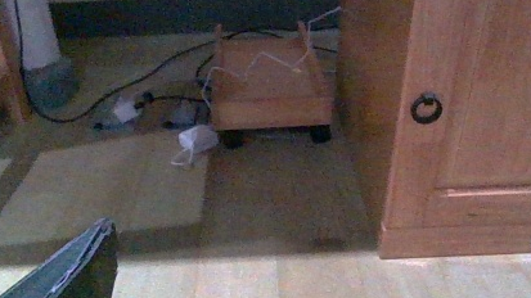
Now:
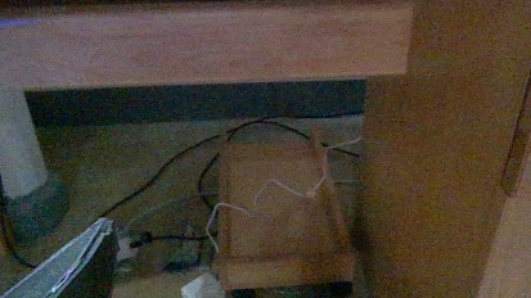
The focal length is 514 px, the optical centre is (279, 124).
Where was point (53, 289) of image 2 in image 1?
on the gripper
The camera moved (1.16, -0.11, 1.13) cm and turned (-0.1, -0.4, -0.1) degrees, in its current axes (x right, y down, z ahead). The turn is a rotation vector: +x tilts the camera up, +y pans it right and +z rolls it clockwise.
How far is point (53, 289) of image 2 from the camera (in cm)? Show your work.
In image 1: it moves with the camera, so can't triangulate
Depth ≈ 7.7 cm
